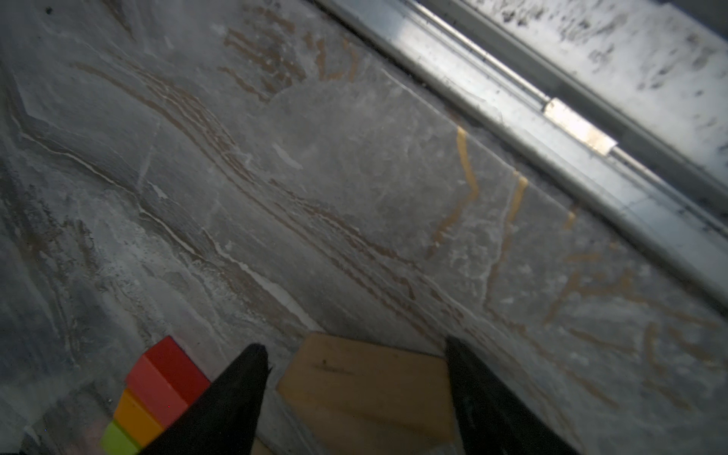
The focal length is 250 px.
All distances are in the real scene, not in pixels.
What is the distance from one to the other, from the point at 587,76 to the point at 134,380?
220 millimetres

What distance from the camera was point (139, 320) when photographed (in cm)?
14.4

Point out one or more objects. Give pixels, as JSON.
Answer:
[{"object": "plain wood block", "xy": [366, 394]}]

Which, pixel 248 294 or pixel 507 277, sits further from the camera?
pixel 248 294

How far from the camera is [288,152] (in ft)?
0.308

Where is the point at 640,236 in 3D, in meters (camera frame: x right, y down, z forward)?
(0.079, 0.006, 0.071)

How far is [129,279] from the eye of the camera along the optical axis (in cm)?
13.8

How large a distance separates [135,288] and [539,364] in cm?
19.0

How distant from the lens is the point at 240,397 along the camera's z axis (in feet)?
0.252

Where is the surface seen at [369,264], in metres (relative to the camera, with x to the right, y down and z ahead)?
(0.004, 0.017, 0.096)

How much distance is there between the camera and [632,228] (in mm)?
71

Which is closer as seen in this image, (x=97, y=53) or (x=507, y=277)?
(x=507, y=277)

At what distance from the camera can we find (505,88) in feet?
0.234

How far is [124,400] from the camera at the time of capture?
5.53 inches

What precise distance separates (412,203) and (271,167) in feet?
0.179

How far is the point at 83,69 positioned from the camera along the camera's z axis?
113mm

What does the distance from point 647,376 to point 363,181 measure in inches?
4.14

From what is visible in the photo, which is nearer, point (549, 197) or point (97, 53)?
point (549, 197)
